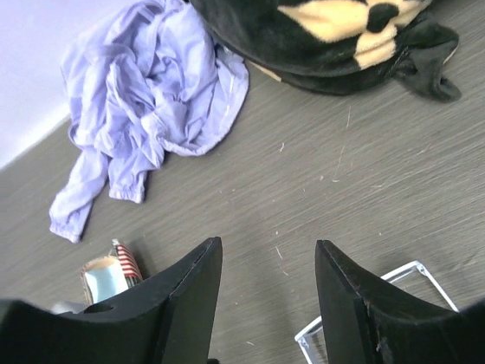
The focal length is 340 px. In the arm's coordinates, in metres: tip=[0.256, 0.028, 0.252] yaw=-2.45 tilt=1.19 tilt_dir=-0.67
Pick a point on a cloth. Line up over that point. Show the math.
Cloth: pixel (154, 89)
Where the gripper would land: (377, 278)
Offset right in the picture ≈ -0.283 m
Offset up in the picture ≈ 0.276 m
Picture right, in the arm's axes = (cos(yaw), sin(yaw)) = (cos(-2.45), sin(-2.45)) = (-0.770, -0.638)
Picture up, in the arm's axes = (-sin(yaw), cos(yaw)) = (0.638, -0.770)
Move = offset right * picture right + offset up * picture up = -0.283 * (-0.770, -0.638) + 0.276 * (0.638, -0.770) = (0.394, -0.032) m
New position = tip + move = (0.256, 0.028) + (0.394, -0.032) = (0.650, -0.004) m
Length of the move = sqrt(0.394^2 + (-0.032)^2) = 0.395 m
Lined up to begin with (within 0.02 m)? 0.395 >= 0.02, so no
